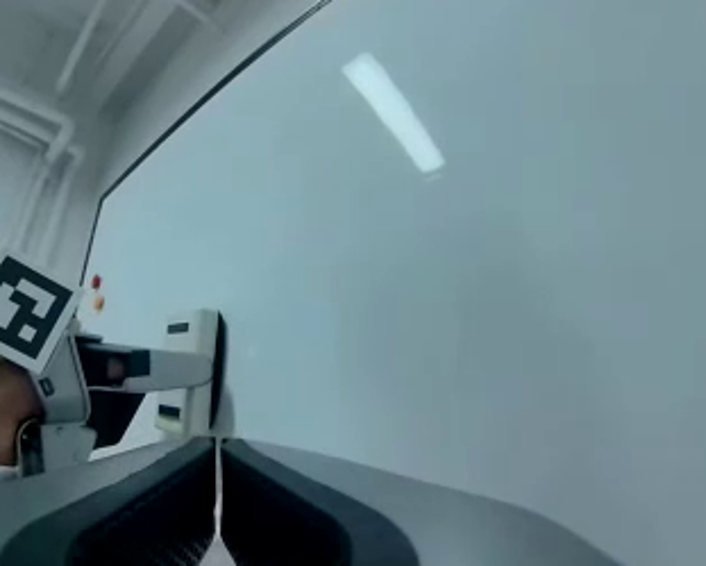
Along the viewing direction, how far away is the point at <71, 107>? roughly 176.3 cm
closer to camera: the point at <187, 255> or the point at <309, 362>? the point at <309, 362>
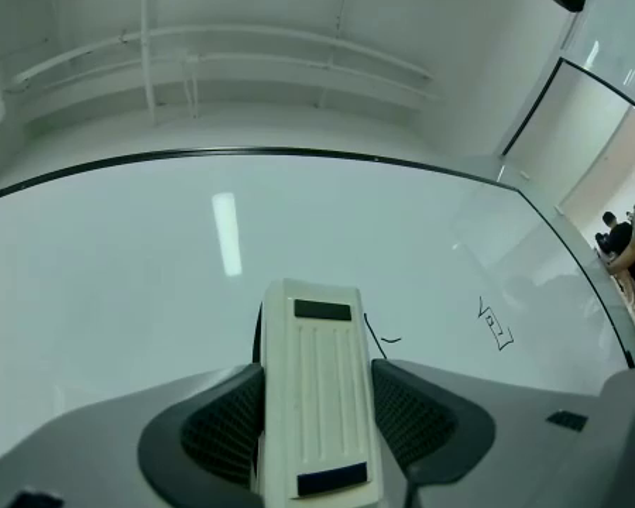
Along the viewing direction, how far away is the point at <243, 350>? roughly 11.5 cm
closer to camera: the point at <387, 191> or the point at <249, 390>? the point at <249, 390>
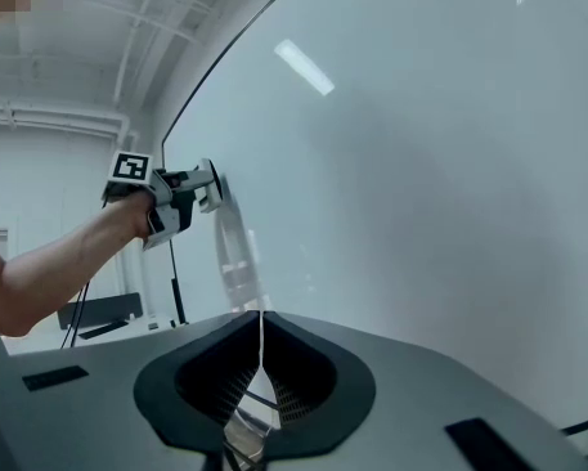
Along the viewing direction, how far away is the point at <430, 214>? roughly 19.5 cm
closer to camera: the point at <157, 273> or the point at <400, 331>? the point at <400, 331>
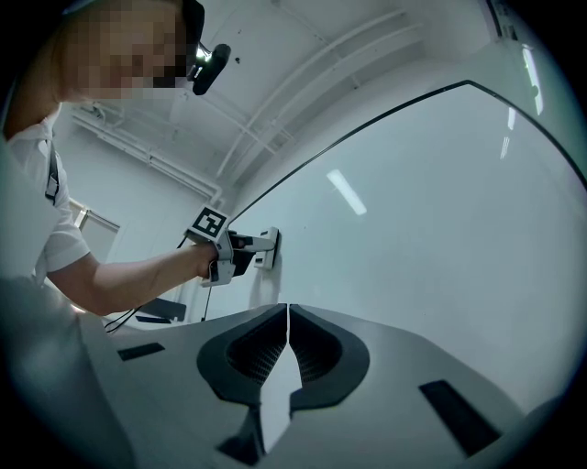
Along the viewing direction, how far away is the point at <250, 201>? roughly 187.7 cm
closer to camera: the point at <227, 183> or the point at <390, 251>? the point at <390, 251>
